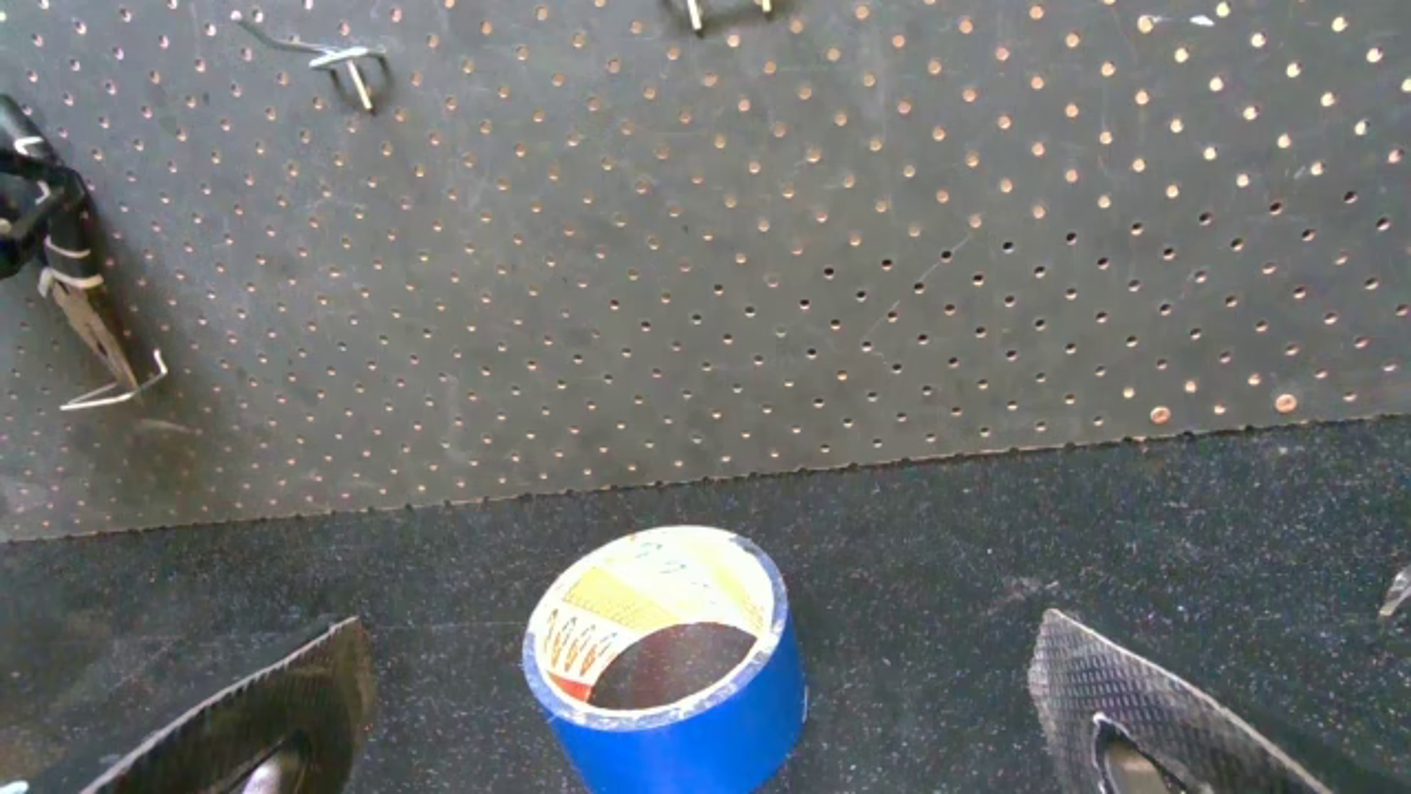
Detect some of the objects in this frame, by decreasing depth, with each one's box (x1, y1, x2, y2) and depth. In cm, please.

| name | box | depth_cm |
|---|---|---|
| black pegboard | [0, 0, 1411, 538] | 34.2 |
| metal pegboard hook | [231, 11, 386, 112] | 31.6 |
| blue tape roll | [523, 527, 807, 794] | 22.5 |

